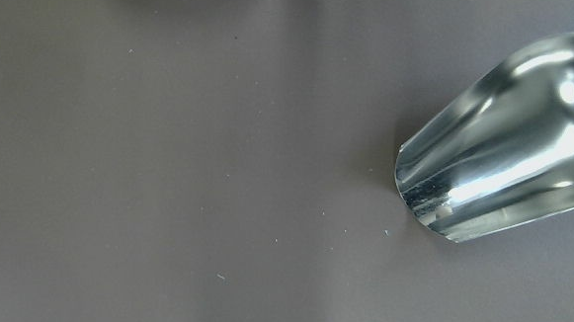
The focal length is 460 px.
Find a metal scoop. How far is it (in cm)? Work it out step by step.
Pixel: (503, 170)
Endpoints: (487, 73), (531, 220)
Apparent span = √((531 − 487)² + (220 − 73)²) = 153 px
Real span ≈ 9.4 cm
Depth = focal length × real span ÷ apparent span = 460 × 9.4 ÷ 153 = 28.3 cm
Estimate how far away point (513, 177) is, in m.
0.279
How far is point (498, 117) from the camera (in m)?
0.277
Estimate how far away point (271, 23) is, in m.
0.320
